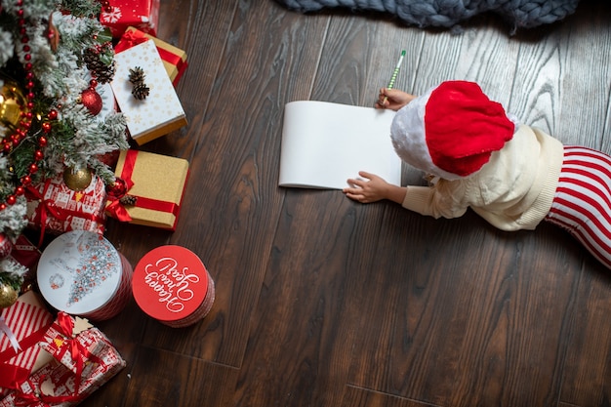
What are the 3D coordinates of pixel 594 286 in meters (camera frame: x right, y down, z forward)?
(0.61, 0.18, 1.16)

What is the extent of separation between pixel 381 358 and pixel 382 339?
4 centimetres

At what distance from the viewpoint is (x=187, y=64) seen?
1272mm

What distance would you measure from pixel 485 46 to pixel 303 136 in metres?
0.47

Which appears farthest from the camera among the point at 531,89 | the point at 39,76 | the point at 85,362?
the point at 531,89

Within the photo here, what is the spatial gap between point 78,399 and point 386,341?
0.63 meters

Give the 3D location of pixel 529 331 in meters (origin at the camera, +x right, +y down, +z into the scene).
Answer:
(0.47, 0.27, 1.15)

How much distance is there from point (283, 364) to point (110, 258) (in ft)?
1.38

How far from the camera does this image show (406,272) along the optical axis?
1184 mm

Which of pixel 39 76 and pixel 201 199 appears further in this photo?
pixel 201 199

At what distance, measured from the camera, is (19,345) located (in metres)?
1.06

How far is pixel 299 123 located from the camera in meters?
1.22

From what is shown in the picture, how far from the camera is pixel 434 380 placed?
3.75ft

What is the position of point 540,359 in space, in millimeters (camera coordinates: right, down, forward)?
(491, 326, 1144)

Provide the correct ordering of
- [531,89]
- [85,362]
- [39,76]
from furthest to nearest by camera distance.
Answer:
[531,89] → [85,362] → [39,76]

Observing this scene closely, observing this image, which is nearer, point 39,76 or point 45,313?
point 39,76

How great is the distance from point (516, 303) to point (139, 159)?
86cm

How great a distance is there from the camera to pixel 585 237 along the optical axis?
1.12 m

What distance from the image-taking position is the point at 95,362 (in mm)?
1069

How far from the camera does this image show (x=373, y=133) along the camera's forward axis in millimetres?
1211

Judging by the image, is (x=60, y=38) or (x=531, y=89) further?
(x=531, y=89)

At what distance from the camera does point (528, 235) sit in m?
1.18

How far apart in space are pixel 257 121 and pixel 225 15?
0.90ft
